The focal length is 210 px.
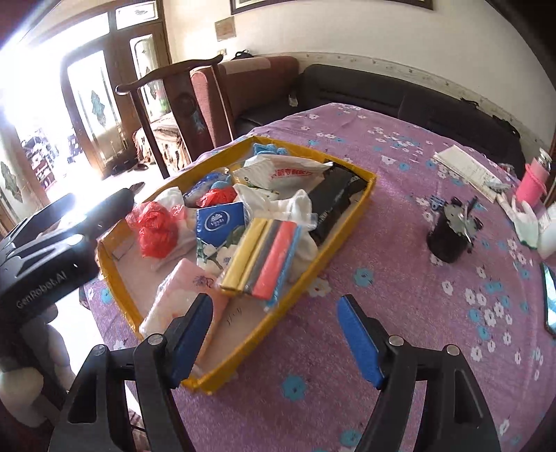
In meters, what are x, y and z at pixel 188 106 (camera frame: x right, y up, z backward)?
(-0.340, 0.524, -0.669)

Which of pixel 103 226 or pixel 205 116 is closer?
pixel 103 226

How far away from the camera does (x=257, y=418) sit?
0.127 metres

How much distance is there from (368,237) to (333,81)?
5.114 feet

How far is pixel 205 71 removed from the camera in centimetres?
91.8

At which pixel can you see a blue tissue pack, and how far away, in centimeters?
(219, 223), 20.8 centimeters

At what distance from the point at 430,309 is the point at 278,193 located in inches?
8.63

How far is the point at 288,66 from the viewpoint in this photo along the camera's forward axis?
1.339 metres

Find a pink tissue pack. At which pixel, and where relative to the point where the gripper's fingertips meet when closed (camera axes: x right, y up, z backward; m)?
(181, 299), offset (-0.076, -0.011, -0.025)

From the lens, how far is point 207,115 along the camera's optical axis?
1159mm

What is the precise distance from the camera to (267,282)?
15.7cm

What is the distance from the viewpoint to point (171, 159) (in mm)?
1743

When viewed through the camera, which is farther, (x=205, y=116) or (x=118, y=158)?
(x=118, y=158)

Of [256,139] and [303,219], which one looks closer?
[303,219]

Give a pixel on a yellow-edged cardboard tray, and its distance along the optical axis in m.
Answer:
(361, 200), 0.224 m

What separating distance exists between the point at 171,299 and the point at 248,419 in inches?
4.64

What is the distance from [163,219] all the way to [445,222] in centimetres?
32.0

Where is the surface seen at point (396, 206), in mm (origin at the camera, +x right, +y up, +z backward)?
(179, 50, -275)

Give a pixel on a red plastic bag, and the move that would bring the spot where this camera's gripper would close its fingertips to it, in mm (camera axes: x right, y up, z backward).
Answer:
[155, 226], offset (-131, 51, -77)

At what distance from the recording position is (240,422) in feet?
0.407

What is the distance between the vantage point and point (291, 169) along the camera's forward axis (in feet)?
0.835

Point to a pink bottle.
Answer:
(533, 181)
